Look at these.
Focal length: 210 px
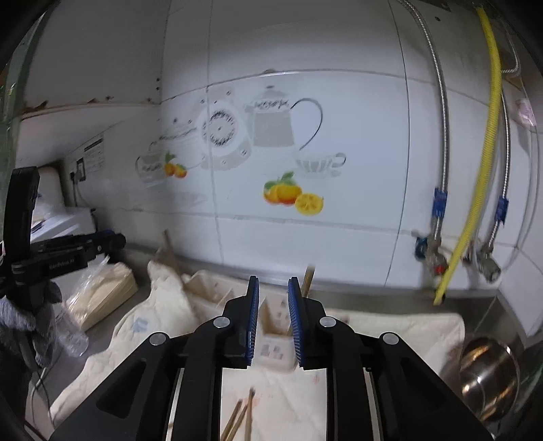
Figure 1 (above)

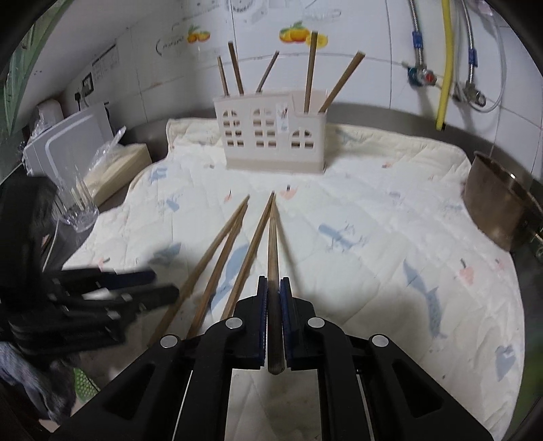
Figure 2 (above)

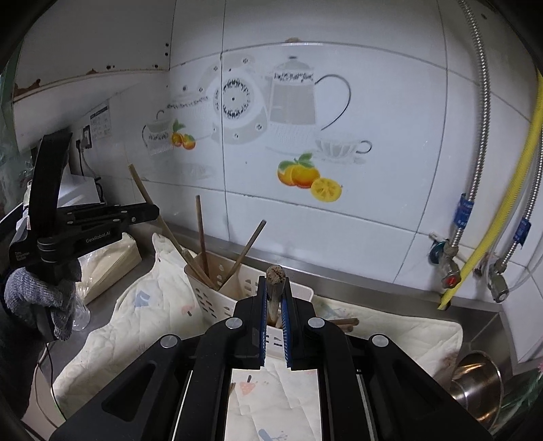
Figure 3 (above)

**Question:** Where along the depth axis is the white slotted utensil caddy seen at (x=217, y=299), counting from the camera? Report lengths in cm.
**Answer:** around 28.3 cm

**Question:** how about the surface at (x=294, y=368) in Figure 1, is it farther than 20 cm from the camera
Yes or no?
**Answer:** yes

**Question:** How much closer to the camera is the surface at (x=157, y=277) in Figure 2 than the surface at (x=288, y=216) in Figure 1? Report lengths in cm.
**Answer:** 14.3 cm

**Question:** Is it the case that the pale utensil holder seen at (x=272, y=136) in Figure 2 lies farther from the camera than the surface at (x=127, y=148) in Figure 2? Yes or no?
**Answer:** no

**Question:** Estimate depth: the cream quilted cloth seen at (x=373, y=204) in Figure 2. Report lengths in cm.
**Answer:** around 27.0 cm

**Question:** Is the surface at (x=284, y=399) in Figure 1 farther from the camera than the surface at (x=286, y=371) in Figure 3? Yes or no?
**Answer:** no

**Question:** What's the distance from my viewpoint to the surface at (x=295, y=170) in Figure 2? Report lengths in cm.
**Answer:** around 35.0 cm

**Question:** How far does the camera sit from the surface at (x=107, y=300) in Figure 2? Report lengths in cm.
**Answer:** around 9.9 cm

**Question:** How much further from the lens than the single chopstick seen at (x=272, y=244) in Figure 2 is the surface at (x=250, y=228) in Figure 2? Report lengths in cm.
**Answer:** around 4.2 cm

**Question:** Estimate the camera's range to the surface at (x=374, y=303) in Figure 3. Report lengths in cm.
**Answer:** around 32.8 cm

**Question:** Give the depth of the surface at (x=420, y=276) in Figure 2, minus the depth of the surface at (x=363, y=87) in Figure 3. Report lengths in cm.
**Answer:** -2.7 cm

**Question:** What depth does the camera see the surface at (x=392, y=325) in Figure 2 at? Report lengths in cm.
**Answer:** around 14.2 cm

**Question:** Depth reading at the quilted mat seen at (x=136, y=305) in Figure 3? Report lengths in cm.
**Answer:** around 38.0 cm

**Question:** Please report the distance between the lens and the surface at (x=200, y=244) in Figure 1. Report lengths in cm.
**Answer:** around 43.8 cm

